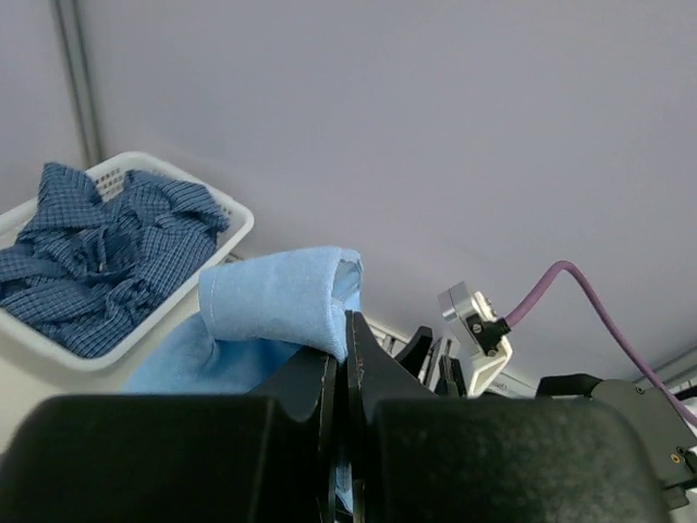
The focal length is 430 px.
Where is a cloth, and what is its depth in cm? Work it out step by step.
Location: (93, 264)
Edge pixels: (35, 215), (175, 288)
Apparent size = √((175 - 35)² + (288 - 215)²) = 158 px
True size ≈ 22.4 cm
Distance from the camera = focal length × true size / apparent size = 430 × 22.4 / 158 = 61.0 cm
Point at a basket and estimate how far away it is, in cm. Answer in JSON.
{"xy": [107, 174], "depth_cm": 68.2}
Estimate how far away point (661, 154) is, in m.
0.469
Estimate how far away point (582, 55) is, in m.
0.437
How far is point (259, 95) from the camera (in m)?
0.597
